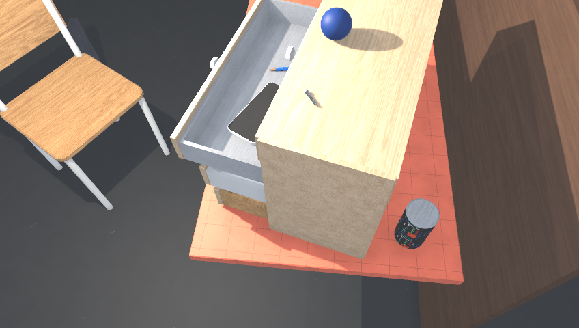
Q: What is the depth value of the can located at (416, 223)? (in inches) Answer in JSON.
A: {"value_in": 31.2}
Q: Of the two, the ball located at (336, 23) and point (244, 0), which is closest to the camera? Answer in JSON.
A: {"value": "ball located at (336, 23)"}
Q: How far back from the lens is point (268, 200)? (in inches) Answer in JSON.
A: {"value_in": 31.4}
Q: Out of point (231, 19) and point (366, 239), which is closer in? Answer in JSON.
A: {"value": "point (366, 239)"}
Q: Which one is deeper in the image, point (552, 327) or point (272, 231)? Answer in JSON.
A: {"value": "point (552, 327)"}
